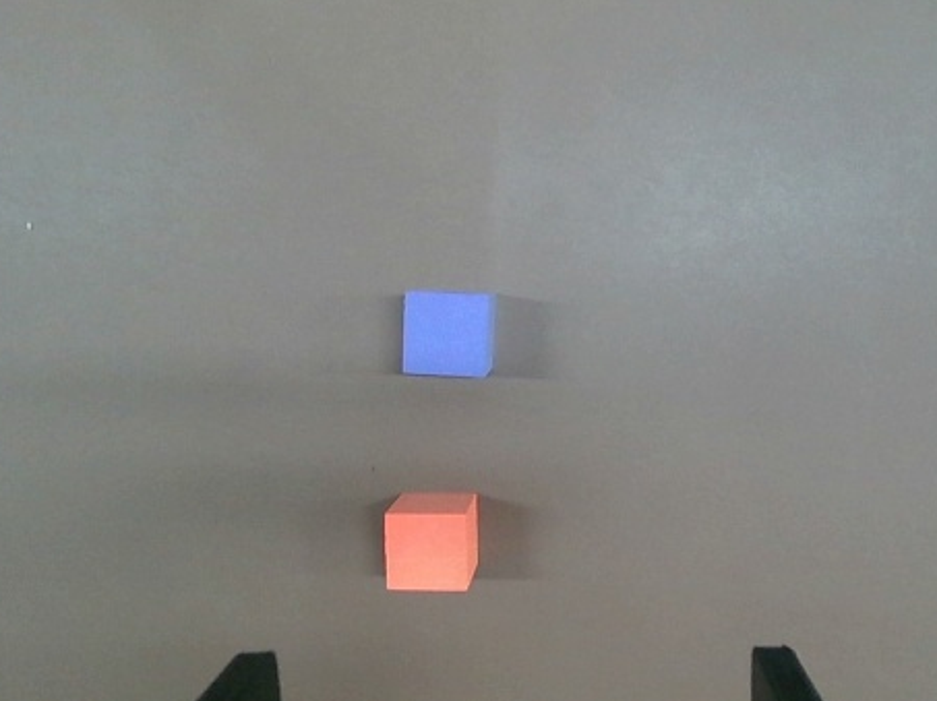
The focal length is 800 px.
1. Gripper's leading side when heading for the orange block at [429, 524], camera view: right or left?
Left
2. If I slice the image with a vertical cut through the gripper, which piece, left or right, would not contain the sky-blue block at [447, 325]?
Right
